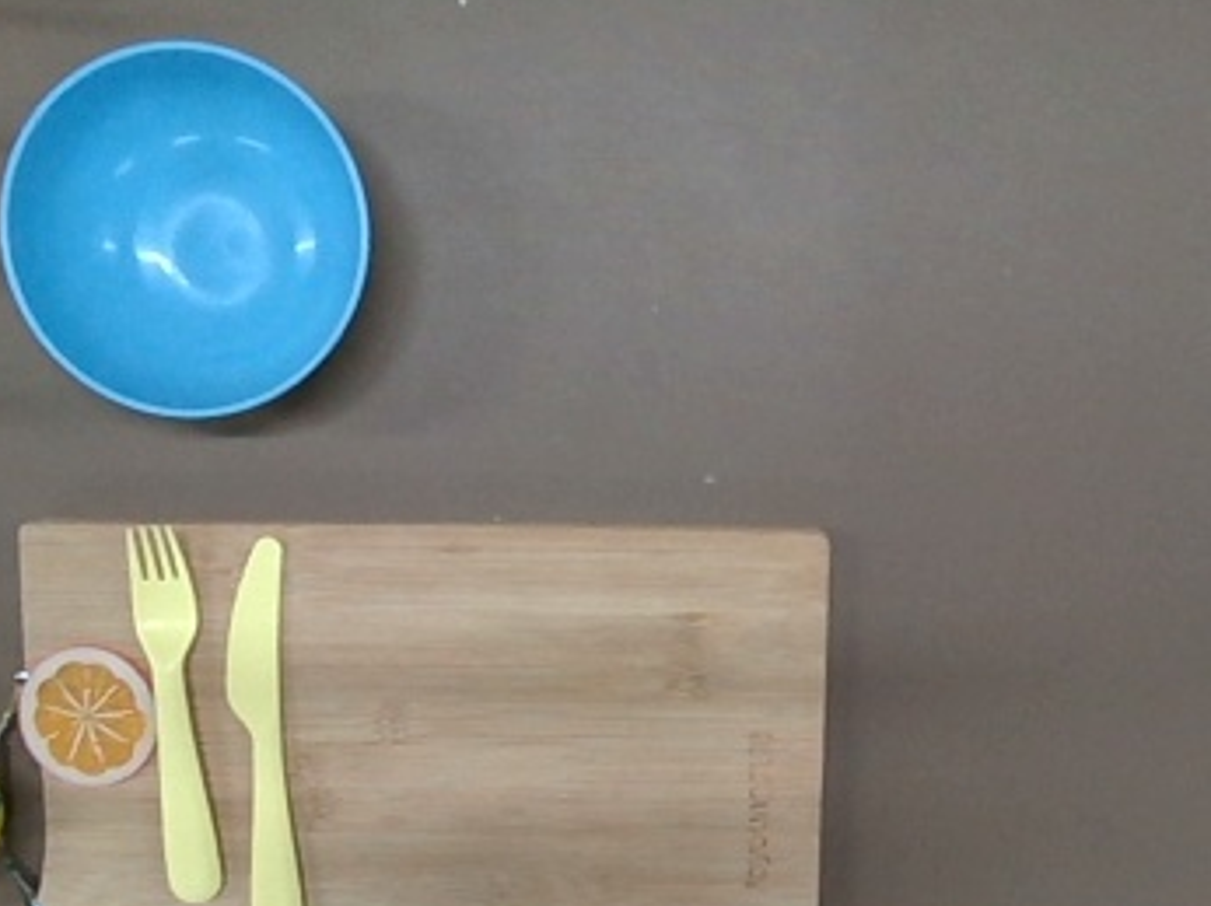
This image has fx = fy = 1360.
When carrying the orange seen at (89, 715) past obstacles, does the arm need more clearance than with the cutting board seen at (558, 725)?
no
Which of the orange seen at (89, 715) or the cutting board seen at (558, 725) would leave less free room in a box after being packed?
the cutting board
